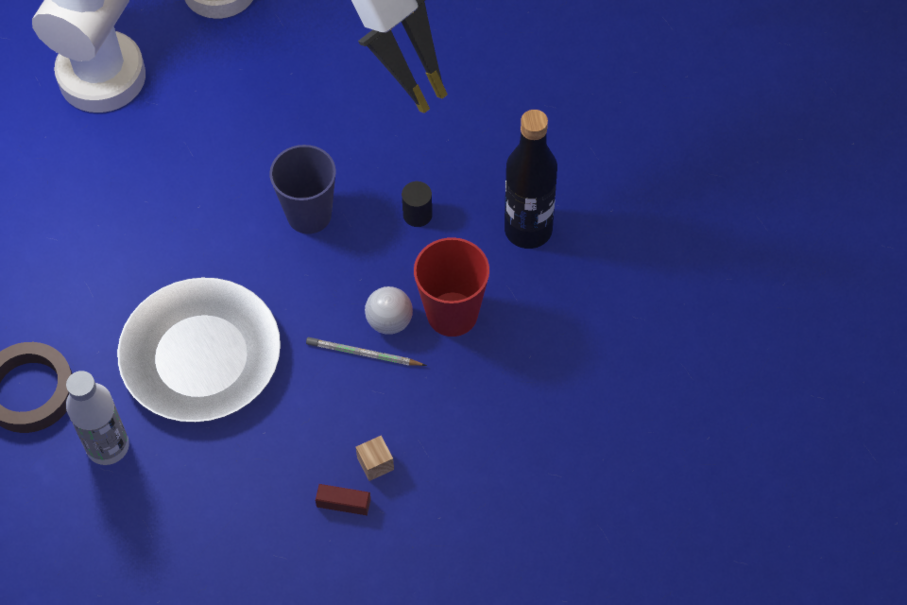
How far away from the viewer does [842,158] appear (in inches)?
86.91

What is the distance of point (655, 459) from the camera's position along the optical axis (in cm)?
200.9

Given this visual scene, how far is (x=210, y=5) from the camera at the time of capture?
90.39 inches

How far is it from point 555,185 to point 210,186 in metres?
0.448

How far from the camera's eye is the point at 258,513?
1981 mm

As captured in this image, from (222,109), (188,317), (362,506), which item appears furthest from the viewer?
(222,109)

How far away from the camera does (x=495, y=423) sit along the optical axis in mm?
2033

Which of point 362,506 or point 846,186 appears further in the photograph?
point 846,186

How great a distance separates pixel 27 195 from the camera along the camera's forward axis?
7.190 ft

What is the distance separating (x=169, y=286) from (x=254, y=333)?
0.391 feet

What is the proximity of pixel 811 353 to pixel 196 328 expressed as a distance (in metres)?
0.733

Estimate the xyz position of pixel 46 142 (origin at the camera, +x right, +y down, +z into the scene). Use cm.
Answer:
(-52.0, -20.5, 223.0)

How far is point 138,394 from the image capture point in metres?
2.031

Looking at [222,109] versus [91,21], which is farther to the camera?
[222,109]

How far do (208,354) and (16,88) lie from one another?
0.481 m

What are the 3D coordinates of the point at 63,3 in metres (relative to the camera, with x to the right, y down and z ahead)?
(-0.467, -0.359, 2.092)

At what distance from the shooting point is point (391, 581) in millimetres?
1940

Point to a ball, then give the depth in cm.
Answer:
[388, 310], 204.6 cm
